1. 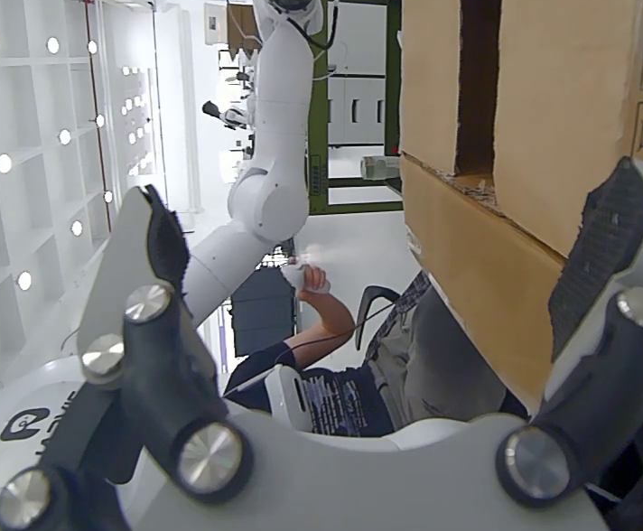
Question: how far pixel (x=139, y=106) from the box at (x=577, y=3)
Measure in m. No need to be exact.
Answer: 7.96 m

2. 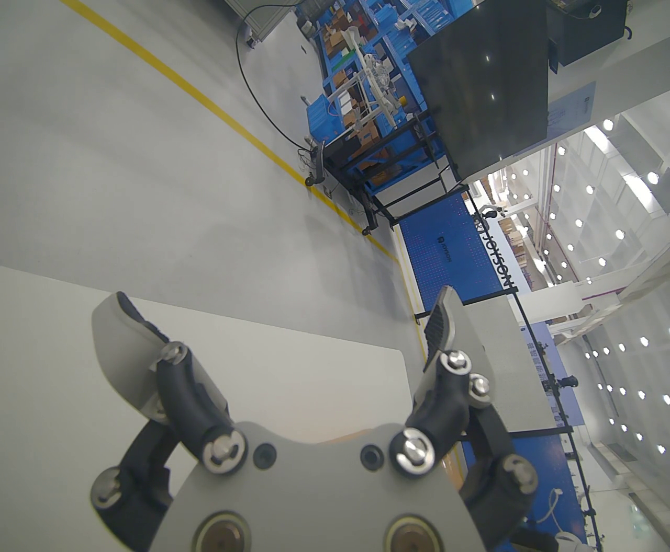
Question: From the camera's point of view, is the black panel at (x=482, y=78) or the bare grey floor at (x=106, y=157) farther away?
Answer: the black panel

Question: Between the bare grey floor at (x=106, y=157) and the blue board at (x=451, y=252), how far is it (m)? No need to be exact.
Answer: 3.39 m

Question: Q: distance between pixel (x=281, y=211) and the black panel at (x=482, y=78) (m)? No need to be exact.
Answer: 1.68 m

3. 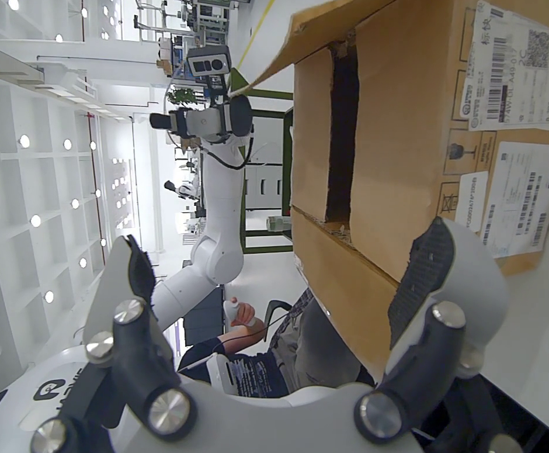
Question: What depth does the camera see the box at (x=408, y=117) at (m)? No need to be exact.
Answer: 0.22 m

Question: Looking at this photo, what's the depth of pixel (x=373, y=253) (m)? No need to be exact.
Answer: 0.28 m

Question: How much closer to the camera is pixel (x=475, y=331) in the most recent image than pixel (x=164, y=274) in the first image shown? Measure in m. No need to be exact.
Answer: 0.03 m

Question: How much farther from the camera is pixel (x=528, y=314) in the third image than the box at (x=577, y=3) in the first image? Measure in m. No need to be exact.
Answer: 0.09 m

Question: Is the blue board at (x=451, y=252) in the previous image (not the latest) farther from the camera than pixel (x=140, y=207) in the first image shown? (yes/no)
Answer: yes

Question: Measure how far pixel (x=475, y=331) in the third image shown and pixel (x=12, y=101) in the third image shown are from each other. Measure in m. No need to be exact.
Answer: 6.98 m

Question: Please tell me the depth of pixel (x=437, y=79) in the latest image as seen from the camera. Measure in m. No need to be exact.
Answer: 0.18 m

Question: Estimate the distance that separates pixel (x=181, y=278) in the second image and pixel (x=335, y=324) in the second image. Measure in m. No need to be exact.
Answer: 1.06 m

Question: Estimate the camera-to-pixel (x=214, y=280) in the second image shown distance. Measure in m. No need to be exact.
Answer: 1.08 m

